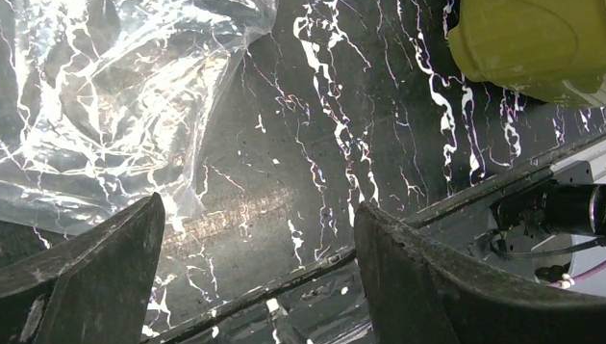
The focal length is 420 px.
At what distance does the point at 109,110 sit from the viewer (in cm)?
28.8

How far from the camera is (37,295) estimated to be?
66 mm

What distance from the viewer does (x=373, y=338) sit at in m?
0.412

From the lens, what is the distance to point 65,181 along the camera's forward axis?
0.898ft

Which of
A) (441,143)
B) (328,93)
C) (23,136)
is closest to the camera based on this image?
(23,136)

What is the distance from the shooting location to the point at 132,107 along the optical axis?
297 millimetres

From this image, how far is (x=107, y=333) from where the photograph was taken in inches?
3.77

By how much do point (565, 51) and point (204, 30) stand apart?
0.308 m

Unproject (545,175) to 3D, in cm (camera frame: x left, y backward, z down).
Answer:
(-30.7, -55.9, 0.4)

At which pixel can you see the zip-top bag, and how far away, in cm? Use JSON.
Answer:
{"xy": [54, 63], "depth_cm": 26.9}

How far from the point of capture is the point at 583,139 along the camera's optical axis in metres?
0.607

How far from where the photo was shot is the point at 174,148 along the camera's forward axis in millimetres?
313

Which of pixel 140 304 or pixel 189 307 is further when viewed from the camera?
pixel 189 307

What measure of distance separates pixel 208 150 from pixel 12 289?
267 mm

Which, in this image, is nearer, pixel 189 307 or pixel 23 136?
pixel 23 136

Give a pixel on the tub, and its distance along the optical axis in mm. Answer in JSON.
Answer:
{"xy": [525, 5], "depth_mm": 381}

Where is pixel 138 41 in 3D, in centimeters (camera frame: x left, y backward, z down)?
(12.4, -29.8, -9.8)

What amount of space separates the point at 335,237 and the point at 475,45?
0.244 m

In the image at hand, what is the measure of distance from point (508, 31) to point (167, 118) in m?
0.323
